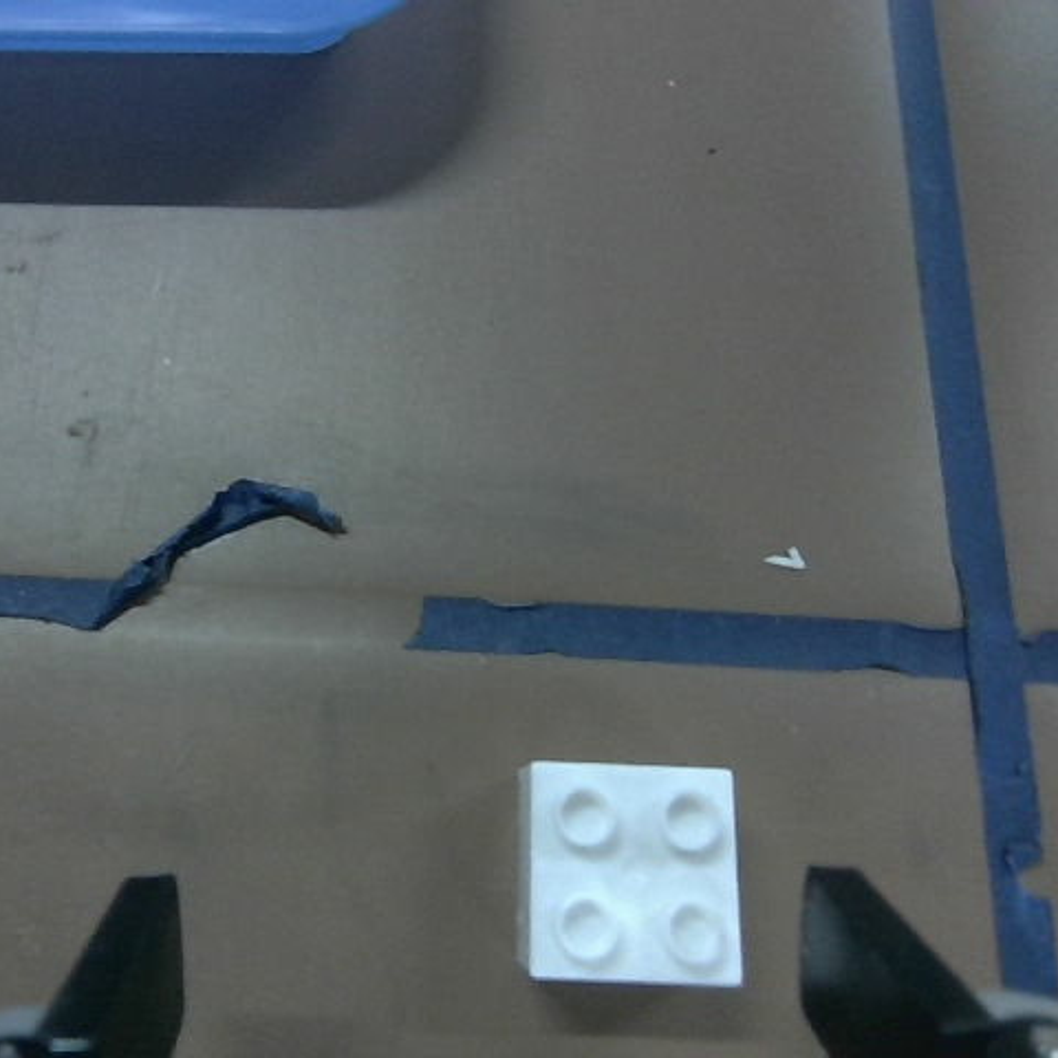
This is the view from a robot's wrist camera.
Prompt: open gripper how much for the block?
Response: ~0.033 metres

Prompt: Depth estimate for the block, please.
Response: ~0.155 metres

